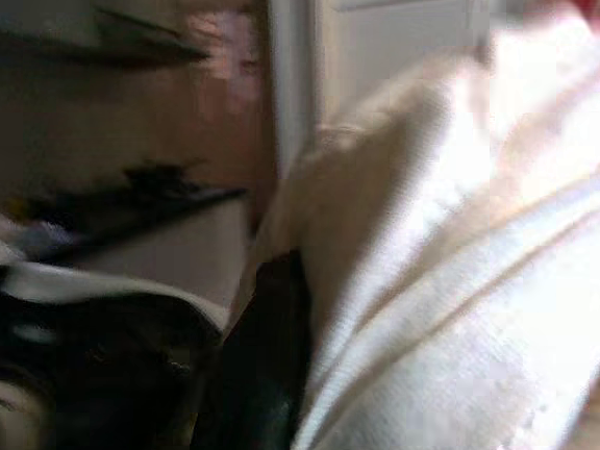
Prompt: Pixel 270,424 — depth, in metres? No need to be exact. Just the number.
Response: 0.06

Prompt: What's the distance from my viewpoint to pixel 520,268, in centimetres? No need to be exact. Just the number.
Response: 6

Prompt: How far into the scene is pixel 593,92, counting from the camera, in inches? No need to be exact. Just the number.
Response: 4

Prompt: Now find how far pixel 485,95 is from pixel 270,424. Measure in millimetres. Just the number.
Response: 78

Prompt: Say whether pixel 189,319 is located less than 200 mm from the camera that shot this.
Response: no

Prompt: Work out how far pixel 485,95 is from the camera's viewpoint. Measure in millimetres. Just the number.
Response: 90

